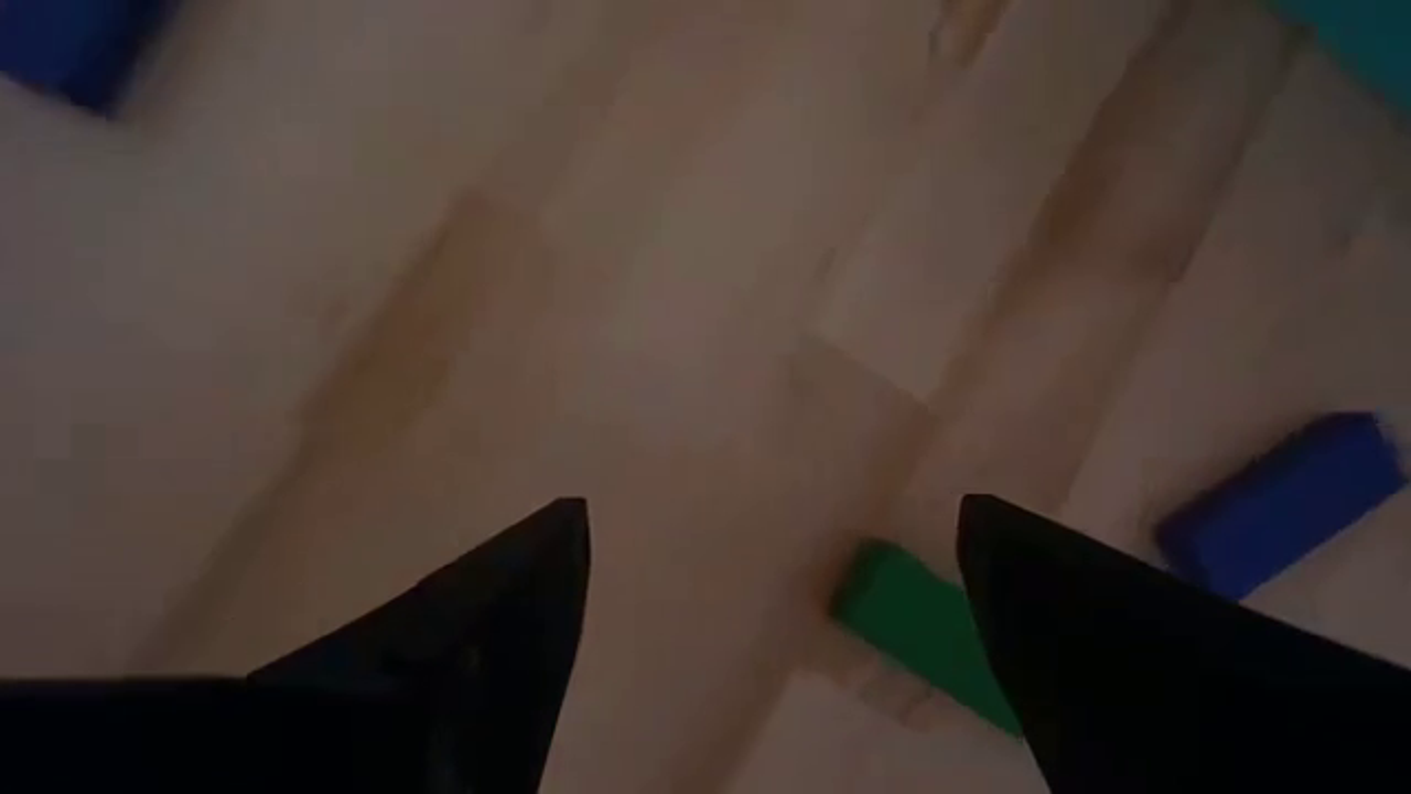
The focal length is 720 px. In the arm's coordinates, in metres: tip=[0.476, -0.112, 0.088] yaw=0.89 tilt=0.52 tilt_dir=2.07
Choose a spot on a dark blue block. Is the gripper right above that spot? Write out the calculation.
Dark blue block: pixel (71, 40)
Spot straight below the gripper: (682, 514)
Offset right in the picture ≈ -0.144 m
Offset up in the picture ≈ 0.107 m
Picture right, in the arm's axes = (cos(yaw), sin(yaw)) = (cos(0.89), sin(0.89)) = (0.629, 0.777)
Picture up, in the arm's axes = (-sin(yaw), cos(yaw)) = (-0.777, 0.629)
Move = offset right × picture right + offset up × picture up = -0.144 × (0.629, 0.777) + 0.107 × (-0.777, 0.629) = (-0.174, -0.045) m
New position = tip + move = (0.476, -0.112) + (-0.174, -0.045) = (0.302, -0.157) m
Distance to move = √((-0.174)² + (-0.045)²) = 0.180 m
Lined up (within 0.02 m)? 0.180 ≥ 0.02, so no
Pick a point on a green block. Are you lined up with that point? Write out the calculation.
Green block: pixel (898, 607)
Spot straight below the gripper: (682, 514)
Offset right in the picture ≈ 0.056 m
Offset up in the picture ≈ -0.025 m
Picture right, in the arm's axes = (cos(yaw), sin(yaw)) = (cos(0.89), sin(0.89)) = (0.629, 0.777)
Picture up, in the arm's axes = (-sin(yaw), cos(yaw)) = (-0.777, 0.629)
Move = offset right × picture right + offset up × picture up = 0.056 × (0.629, 0.777) + (-0.025) × (-0.777, 0.629) = (0.055, 0.028) m
New position = tip + move = (0.476, -0.112) + (0.055, 0.028) = (0.531, -0.084) m
Distance to move = √(0.055² + 0.028²) = 0.062 m
Lined up (within 0.02 m)? 0.062 ≥ 0.02, so no
